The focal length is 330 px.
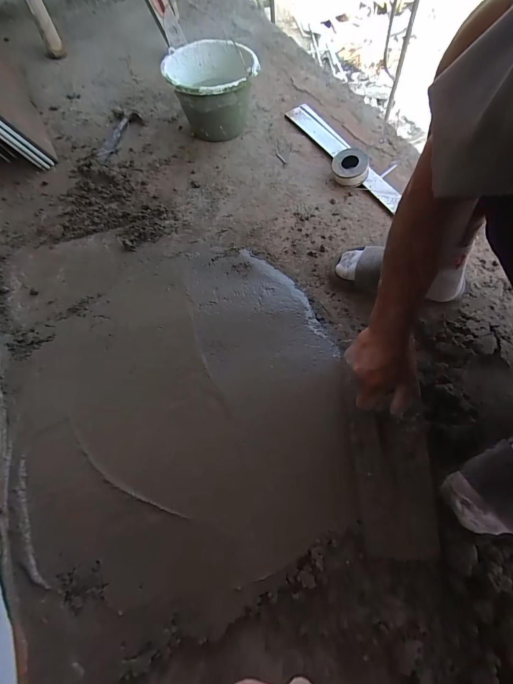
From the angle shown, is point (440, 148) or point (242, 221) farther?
point (242, 221)

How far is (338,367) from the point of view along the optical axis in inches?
22.54

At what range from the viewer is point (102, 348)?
645 millimetres

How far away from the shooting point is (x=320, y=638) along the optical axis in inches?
18.33

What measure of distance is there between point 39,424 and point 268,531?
1.402ft

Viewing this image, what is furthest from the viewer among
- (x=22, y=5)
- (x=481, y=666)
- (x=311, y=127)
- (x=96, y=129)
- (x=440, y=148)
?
(x=22, y=5)

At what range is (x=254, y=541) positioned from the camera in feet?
1.65

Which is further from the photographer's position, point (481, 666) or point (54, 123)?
point (54, 123)

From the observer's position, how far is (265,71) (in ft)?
3.23

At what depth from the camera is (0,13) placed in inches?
50.22

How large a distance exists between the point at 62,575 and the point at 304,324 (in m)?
0.53

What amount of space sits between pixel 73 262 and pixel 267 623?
0.76 metres

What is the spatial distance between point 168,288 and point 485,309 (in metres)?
0.63

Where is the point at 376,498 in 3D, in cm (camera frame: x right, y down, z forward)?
(16.9, 21.3, 46.7)

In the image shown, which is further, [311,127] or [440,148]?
[311,127]

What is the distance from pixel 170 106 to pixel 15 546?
110.8 cm

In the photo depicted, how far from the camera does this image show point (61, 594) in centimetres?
49.8

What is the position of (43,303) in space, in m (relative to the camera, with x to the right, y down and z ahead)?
(-0.456, -0.088, 0.728)

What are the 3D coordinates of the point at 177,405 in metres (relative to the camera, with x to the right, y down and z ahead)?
(-0.135, 0.105, 0.592)

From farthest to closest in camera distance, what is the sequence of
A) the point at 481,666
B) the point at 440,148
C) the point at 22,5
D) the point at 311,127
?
the point at 22,5 > the point at 311,127 > the point at 481,666 > the point at 440,148

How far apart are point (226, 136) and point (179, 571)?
0.95 m

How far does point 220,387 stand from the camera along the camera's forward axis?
59.2 cm

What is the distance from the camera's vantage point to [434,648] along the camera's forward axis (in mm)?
447
